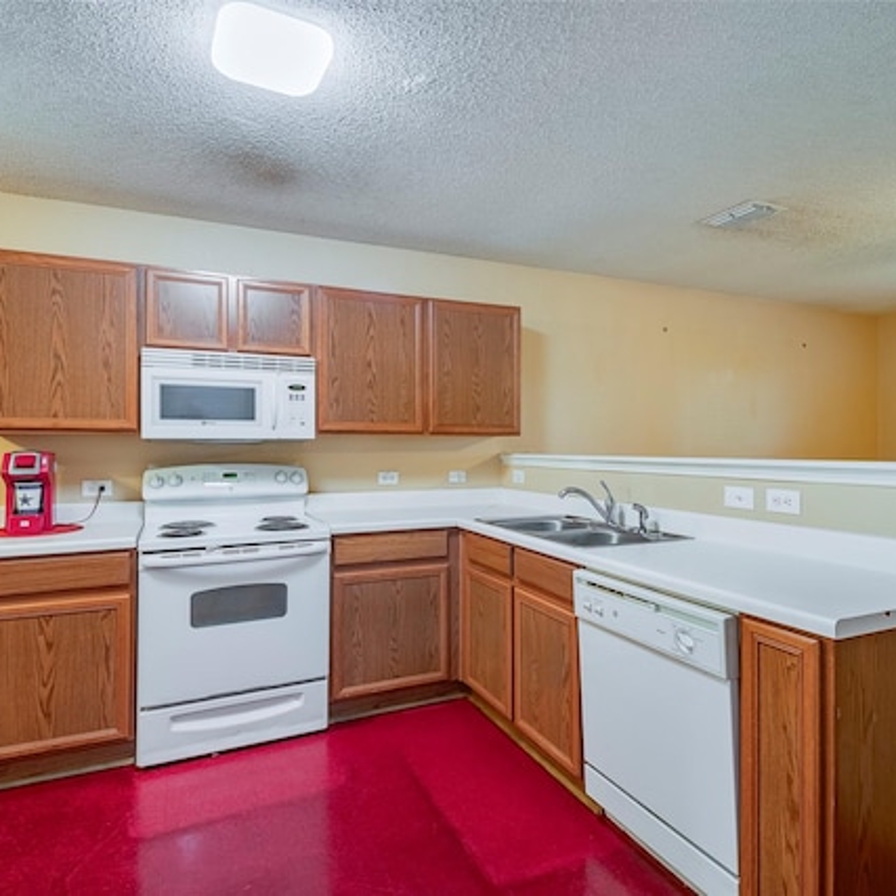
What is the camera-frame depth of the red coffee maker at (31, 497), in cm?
244.9
